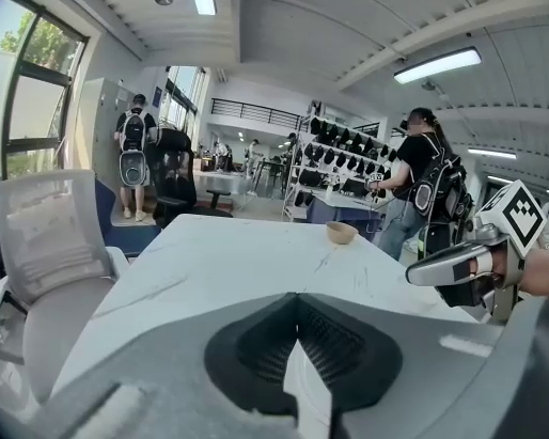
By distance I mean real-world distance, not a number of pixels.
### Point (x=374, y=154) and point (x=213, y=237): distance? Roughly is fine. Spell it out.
eleven feet

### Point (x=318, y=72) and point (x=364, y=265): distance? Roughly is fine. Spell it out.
twelve feet

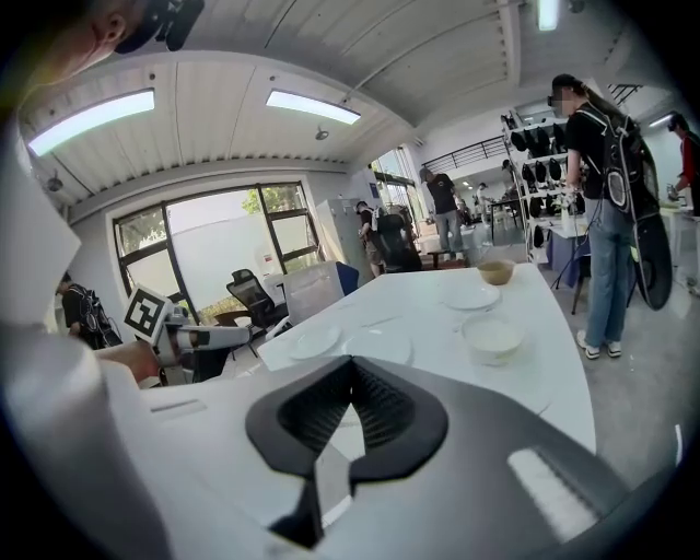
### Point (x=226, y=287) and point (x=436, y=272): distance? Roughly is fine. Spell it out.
seven feet

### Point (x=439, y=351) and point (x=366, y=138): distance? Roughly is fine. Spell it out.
thirteen feet

